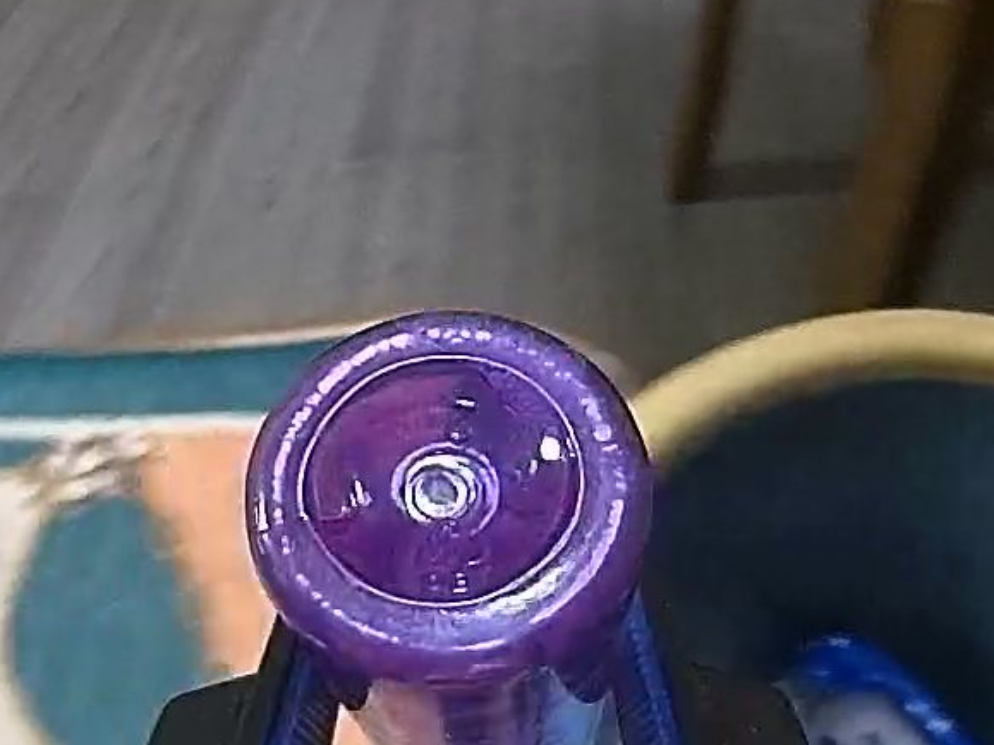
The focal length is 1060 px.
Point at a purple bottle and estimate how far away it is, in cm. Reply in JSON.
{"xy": [493, 653], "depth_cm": 7.7}
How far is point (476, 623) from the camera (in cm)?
7.8
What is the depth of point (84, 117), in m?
0.949
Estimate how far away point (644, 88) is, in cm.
88.6
